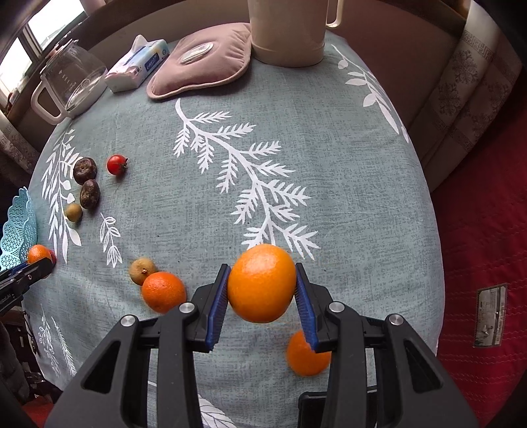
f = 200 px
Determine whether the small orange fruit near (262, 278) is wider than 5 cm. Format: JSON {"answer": false}
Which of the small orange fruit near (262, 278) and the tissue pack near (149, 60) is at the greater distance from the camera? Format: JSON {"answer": "tissue pack"}
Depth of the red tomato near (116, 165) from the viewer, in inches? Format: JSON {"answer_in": 7.8}
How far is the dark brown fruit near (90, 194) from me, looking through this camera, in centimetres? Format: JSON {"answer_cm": 18.9}
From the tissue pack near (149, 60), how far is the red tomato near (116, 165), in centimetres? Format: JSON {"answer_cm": 25.3}
